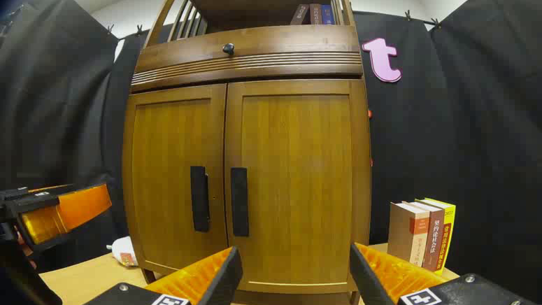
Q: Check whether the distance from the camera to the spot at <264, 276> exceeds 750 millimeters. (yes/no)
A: No.
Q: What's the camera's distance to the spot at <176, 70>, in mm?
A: Depth: 498 millimeters.
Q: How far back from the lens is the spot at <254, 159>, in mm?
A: I'd estimate 450 millimeters.
